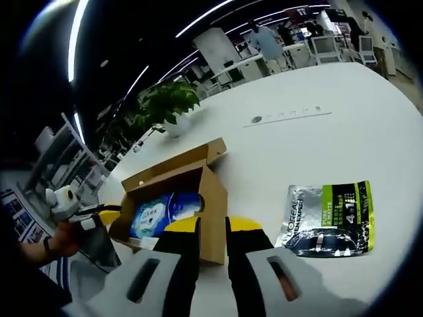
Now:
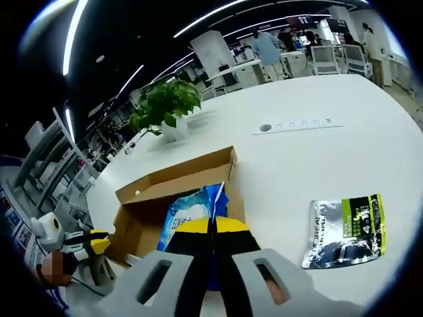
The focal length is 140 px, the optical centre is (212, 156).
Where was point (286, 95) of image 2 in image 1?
[281, 87]
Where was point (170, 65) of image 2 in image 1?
[175, 64]
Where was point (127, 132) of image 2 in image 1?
[137, 132]
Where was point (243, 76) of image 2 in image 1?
[247, 72]
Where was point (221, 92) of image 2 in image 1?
[225, 89]
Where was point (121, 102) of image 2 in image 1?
[129, 103]
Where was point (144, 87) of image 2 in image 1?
[151, 87]
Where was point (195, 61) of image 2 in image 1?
[200, 58]
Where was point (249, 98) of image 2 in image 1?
[247, 92]
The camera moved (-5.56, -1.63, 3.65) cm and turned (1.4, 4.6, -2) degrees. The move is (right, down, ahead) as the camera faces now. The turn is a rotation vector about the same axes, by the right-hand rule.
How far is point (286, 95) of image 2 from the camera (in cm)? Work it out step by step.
Match in image 1: (281, 87)
Lens distortion: too large to triangulate
Depth ≈ 54.2 cm
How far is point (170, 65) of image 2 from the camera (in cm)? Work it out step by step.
Match in image 1: (175, 64)
Lens distortion: too large to triangulate
Depth ≈ 464.5 cm
